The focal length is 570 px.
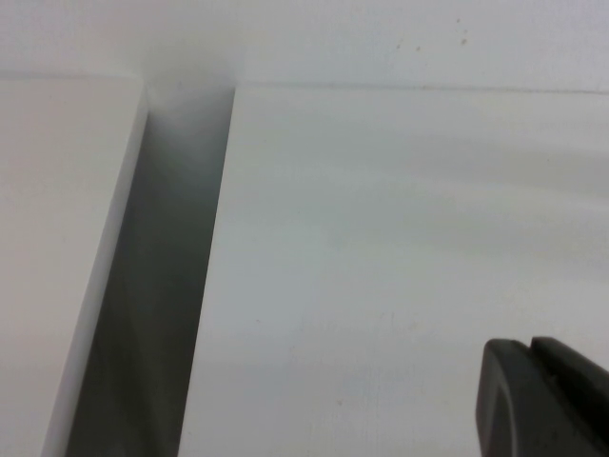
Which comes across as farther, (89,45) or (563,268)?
(89,45)

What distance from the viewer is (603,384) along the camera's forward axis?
91 mm

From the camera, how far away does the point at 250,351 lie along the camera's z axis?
1.042 ft

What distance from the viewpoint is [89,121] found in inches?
19.66

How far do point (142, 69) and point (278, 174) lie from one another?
0.200m

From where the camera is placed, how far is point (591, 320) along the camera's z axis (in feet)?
1.141

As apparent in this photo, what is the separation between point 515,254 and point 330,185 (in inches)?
5.62

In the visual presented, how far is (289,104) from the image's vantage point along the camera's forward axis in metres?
0.540

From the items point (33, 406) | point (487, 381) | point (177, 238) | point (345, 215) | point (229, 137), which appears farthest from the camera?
point (177, 238)

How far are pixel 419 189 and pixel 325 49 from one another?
0.186 meters

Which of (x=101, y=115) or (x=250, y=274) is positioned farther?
(x=101, y=115)

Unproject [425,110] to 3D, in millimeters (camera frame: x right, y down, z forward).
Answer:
(117, -118, 541)

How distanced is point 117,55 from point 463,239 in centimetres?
36.1

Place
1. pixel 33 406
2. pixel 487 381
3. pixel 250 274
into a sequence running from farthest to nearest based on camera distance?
pixel 250 274 > pixel 33 406 > pixel 487 381

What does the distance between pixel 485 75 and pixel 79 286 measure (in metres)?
0.428

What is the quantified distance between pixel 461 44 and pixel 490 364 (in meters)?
0.501

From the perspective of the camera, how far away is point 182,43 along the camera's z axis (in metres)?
0.535

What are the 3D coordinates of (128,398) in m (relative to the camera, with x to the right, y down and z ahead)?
(-0.248, 0.234, 0.835)

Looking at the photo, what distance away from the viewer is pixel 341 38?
0.539 m

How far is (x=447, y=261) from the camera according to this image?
15.05 inches

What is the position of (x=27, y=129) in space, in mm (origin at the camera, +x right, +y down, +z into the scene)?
(-228, -89, 484)

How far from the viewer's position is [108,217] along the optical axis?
407 millimetres

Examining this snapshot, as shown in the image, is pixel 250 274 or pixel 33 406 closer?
pixel 33 406
